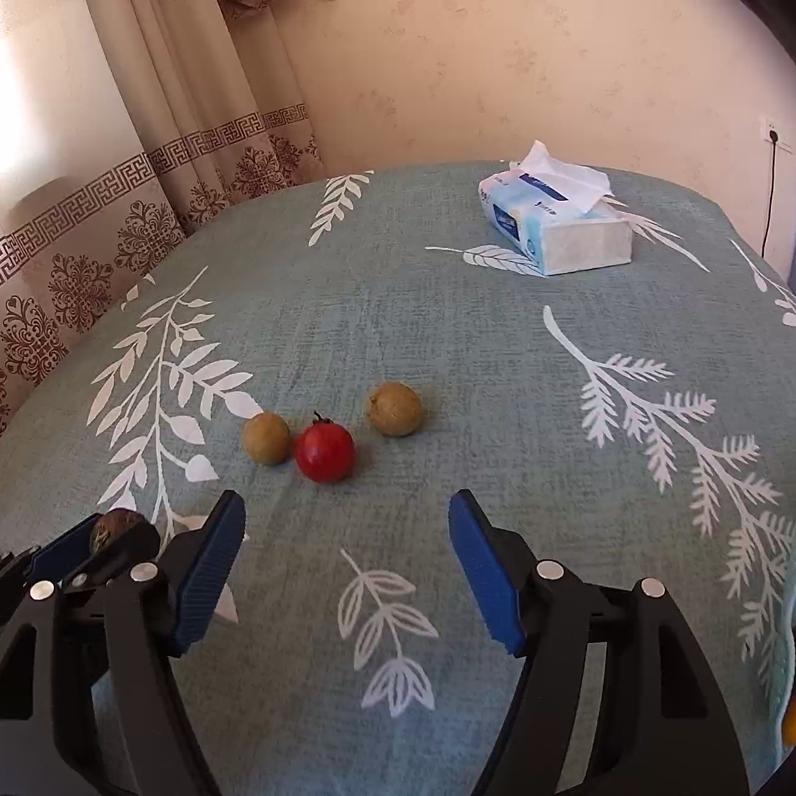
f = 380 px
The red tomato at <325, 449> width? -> About 0.029 m across.
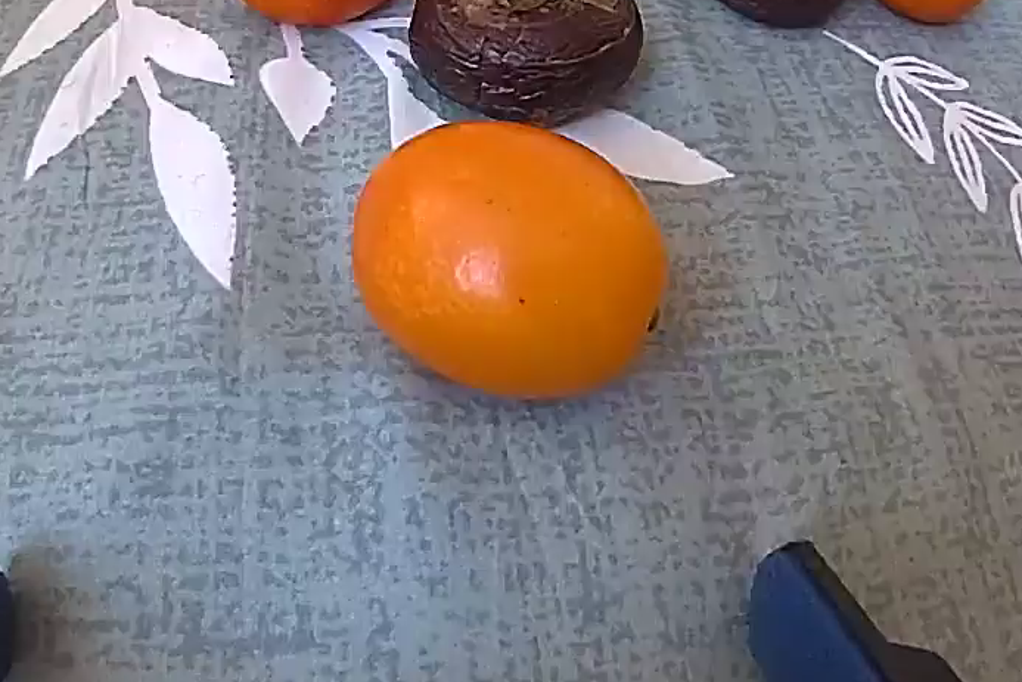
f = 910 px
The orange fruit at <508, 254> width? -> About 0.042 m across.
